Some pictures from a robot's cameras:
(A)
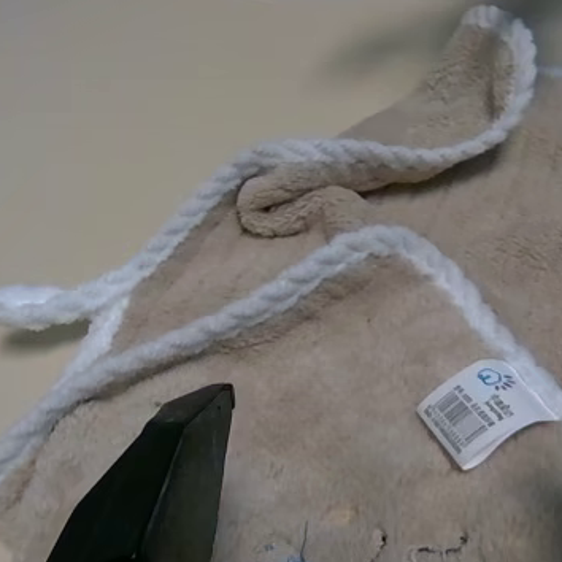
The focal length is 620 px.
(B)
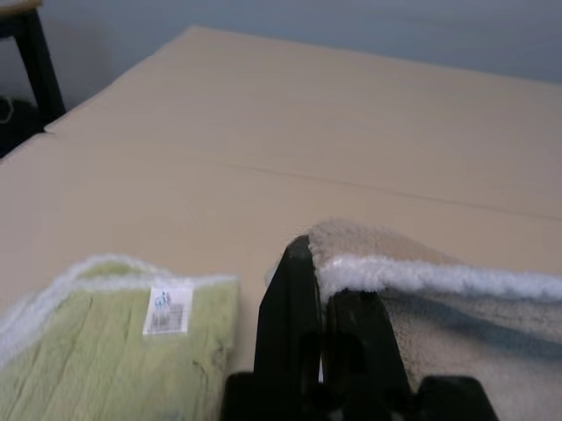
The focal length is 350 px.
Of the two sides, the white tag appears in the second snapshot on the left.
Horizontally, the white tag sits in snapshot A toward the right.
